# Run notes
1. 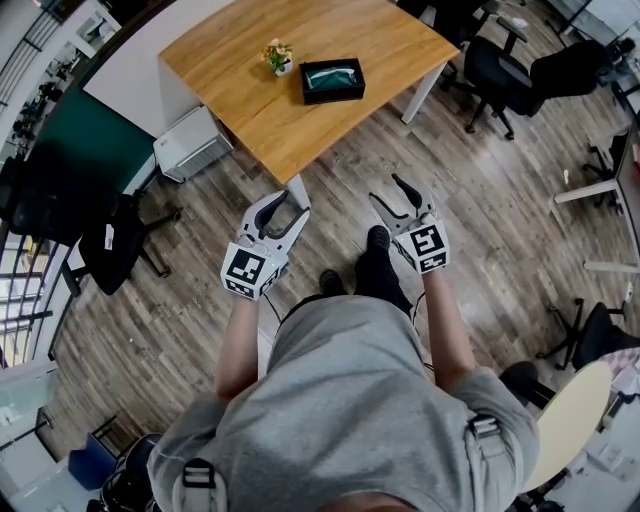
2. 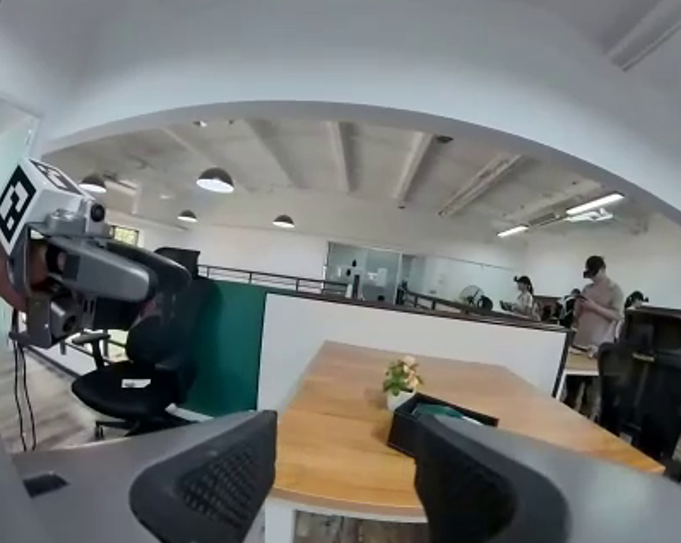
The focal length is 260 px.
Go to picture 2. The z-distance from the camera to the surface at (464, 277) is 6.18 meters.
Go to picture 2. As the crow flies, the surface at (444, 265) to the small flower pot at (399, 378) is 6.10 meters.
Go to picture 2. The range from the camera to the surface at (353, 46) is 1.47 meters.
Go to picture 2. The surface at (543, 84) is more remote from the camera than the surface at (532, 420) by 0.72 meters.
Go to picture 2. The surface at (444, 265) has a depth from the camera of 6.23 meters.
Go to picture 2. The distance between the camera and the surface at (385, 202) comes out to 6.33 meters.
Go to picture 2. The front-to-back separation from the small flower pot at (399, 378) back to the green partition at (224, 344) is 0.79 meters.
